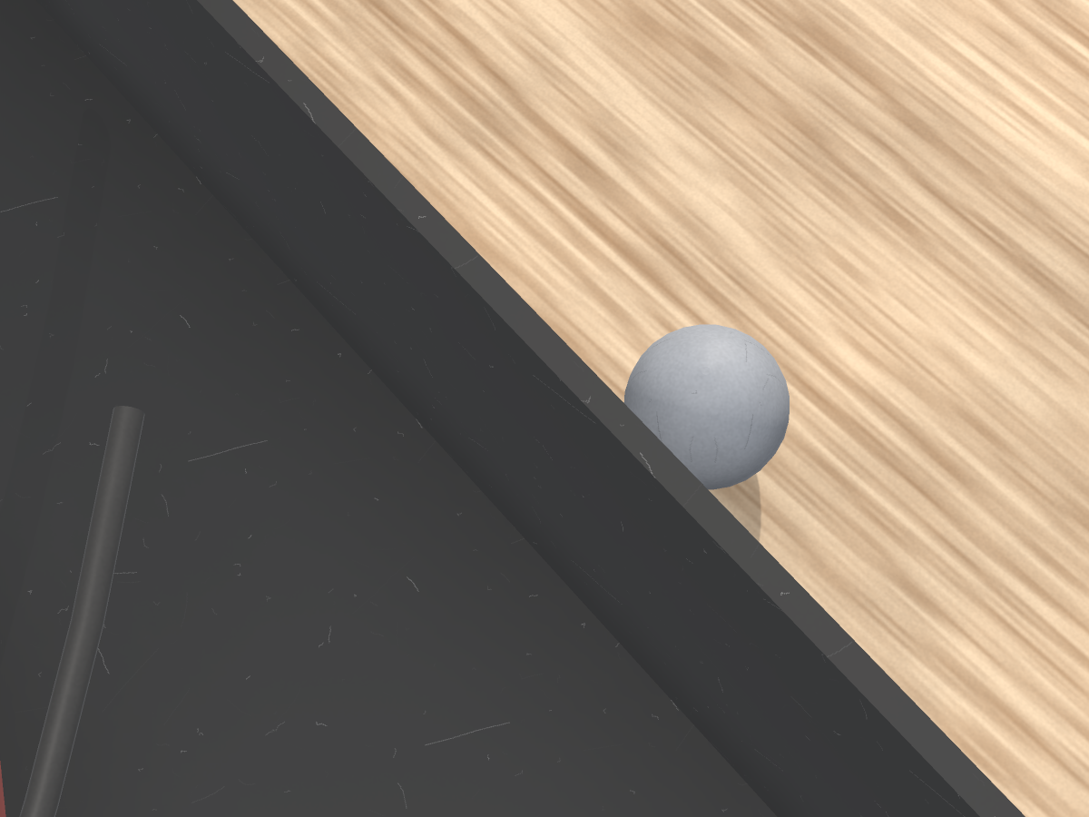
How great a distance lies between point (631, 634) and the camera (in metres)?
0.378

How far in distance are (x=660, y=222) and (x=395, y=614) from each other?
0.356ft

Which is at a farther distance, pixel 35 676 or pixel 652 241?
pixel 652 241

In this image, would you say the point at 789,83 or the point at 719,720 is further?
the point at 789,83

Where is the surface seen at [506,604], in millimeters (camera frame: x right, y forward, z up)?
(-8, 400, -40)

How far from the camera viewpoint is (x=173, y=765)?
1.285ft

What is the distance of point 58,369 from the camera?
43.2 centimetres

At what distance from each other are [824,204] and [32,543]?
0.189 meters

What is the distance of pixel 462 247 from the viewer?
0.301 metres

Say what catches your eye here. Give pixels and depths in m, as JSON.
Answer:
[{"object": "ball", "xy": [711, 401], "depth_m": 0.382}]

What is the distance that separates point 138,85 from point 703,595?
0.200 metres

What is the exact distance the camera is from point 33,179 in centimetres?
45.4

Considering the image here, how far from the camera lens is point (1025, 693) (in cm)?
38.6

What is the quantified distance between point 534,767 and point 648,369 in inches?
3.25

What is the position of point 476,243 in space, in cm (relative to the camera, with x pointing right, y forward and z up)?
(-1.5, 44.0, 3.7)

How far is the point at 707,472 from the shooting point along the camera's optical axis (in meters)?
0.389

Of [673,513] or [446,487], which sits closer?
[673,513]

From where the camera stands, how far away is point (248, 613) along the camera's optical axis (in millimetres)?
404
